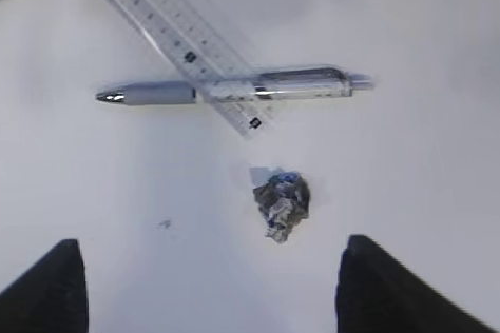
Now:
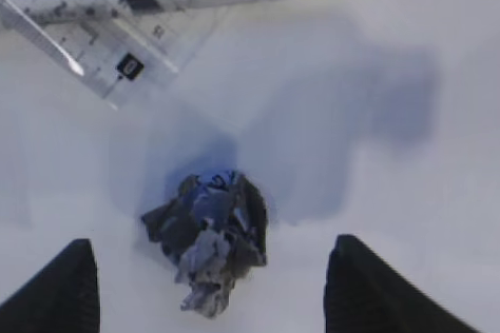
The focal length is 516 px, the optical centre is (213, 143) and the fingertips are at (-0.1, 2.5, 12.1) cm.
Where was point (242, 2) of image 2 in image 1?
[307, 98]
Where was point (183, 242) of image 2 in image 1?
[269, 203]
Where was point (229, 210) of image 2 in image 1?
[293, 191]
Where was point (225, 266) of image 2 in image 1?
[288, 213]
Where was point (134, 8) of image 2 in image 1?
[260, 98]
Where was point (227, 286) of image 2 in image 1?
[288, 227]
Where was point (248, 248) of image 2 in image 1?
[300, 210]
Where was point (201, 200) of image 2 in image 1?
[280, 186]
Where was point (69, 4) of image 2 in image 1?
[233, 95]
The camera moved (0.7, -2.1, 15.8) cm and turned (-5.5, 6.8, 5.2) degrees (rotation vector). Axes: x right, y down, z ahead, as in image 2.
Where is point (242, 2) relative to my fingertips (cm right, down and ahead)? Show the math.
In image 1: (307, 98)
Lens distortion: small
Corrected for the turn = (307, 98) rotated by (5.5, -6.8, -5.2) degrees = (239, 43)
Shift in y = 43 - 2 = 41 px
Pixels from centre = 43 - 143 = -100 px
Depth = (focal length * move down - pixels from centre * move ahead) / shift = (516 * (-2.1) - (-100) * 15.8) / 41 = (-1083.6 - (-1580)) / 41 = 496.4 / 41 = 12.1 cm
Right of the camera = (x - centre x) * depth / focal length = (242 - 213) * 12.1 / 516 = 0.7 cm
Down from the camera = (y - centre y) * depth / focal length = (2 - 143) * 12.1 / 516 = -3.3 cm
From the fingertips = (right, down, depth) - fingertips = (0.7, -3.3, 12.1) - (-0.1, 2.5, 12.1) = (0.8, -5.8, 0.0) cm
Between the fingers? no
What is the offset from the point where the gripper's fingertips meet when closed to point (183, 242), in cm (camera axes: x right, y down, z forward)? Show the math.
In image 1: (269, 203)
Lens distortion: small
Corrected for the turn = (269, 203) rotated by (5.5, -6.8, -5.2) degrees = (210, 151)
Shift in y = 151 - 242 = -91 px
Pixels from centre = 151 - 143 = 8 px
Depth = (focal length * move down - pixels from centre * move ahead) / shift = (516 * (-2.1) - 8 * 15.8) / (-91) = (-1083.6 - 126.4) / (-91) = -1210 / (-91) = 13.3 cm
Right of the camera = (x - centre x) * depth / focal length = (183 - 213) * 13.3 / 516 = -0.8 cm
Down from the camera = (y - centre y) * depth / focal length = (242 - 143) * 13.3 / 516 = 2.6 cm
From the fingertips = (right, down, depth) - fingertips = (-0.8, 2.6, 13.3) - (-0.1, 2.5, 12.1) = (-0.7, 0.1, 1.2) cm
Between the fingers? maybe
